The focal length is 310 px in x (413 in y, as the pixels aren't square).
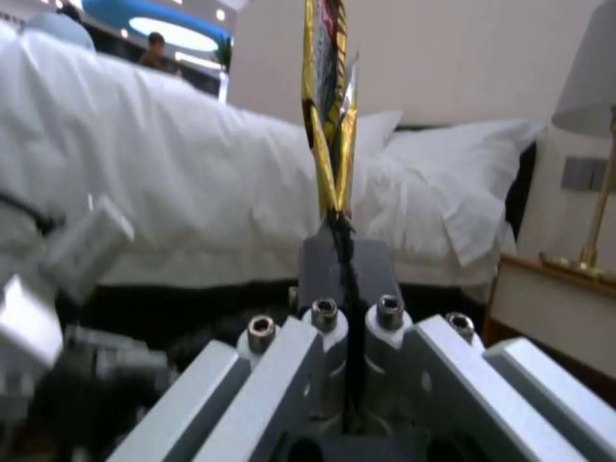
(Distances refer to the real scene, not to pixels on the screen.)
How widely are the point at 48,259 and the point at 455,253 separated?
36.46 inches

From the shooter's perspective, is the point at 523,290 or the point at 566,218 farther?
the point at 566,218

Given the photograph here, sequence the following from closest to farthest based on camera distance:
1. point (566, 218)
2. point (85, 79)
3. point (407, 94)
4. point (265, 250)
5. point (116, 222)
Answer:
point (116, 222), point (85, 79), point (265, 250), point (566, 218), point (407, 94)

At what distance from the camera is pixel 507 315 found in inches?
38.61

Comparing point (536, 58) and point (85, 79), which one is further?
point (536, 58)

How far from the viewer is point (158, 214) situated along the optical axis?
46.0 cm

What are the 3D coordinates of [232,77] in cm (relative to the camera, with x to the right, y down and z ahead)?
(-82.4, -125.0, 334.9)

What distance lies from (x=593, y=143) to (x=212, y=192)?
1.391 meters

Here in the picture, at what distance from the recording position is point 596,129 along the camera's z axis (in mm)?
973

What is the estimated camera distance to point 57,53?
16.28 inches

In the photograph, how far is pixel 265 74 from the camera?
285.2 cm

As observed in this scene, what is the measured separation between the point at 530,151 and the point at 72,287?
1574 mm

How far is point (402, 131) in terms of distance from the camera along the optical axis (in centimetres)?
176.5

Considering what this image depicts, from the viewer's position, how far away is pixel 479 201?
2.956 ft

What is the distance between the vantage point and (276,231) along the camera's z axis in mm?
575

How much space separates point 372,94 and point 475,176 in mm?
1019

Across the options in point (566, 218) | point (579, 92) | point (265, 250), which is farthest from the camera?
point (566, 218)

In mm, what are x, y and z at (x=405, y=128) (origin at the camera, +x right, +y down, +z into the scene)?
(563, -454, 1822)

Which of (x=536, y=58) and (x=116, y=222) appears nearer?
(x=116, y=222)

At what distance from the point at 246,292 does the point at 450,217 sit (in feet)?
2.044

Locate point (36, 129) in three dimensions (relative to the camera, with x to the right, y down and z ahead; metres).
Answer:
(-0.339, -0.096, 0.385)

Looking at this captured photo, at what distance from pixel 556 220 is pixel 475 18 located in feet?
2.726

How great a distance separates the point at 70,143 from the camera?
0.404m
